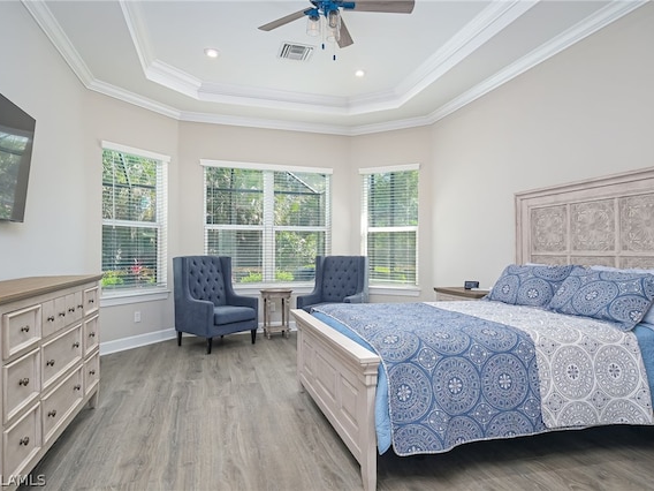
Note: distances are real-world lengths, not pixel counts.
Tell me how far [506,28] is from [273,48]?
7.02 feet

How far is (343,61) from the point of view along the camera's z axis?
4.39m

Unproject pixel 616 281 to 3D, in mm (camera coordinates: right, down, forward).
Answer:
(1835, 230, 2621)

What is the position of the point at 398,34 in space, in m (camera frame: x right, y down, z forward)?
(0.66, -1.94, 3.82)

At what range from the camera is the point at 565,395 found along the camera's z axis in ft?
7.27

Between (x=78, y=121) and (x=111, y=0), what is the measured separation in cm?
152

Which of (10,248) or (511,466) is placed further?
(10,248)

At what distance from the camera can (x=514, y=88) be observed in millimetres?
4131

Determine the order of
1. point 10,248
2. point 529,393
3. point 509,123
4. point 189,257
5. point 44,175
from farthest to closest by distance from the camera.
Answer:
1. point 189,257
2. point 509,123
3. point 44,175
4. point 10,248
5. point 529,393

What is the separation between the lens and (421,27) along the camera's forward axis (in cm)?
369

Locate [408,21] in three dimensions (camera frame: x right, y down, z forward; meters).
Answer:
(0.70, -1.94, 3.60)

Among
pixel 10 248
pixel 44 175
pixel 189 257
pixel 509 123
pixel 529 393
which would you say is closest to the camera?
pixel 529 393

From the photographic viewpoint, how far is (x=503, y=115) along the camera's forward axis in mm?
4276

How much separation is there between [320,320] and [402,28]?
105 inches

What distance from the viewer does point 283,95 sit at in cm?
527

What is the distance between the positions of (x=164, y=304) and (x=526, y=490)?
4.45 meters

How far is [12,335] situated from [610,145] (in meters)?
3.92

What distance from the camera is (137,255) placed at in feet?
16.5

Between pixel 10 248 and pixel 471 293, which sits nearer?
pixel 10 248

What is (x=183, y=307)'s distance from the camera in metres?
4.76

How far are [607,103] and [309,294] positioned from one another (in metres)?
3.87

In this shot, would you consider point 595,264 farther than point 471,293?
No

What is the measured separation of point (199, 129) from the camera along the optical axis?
554 cm
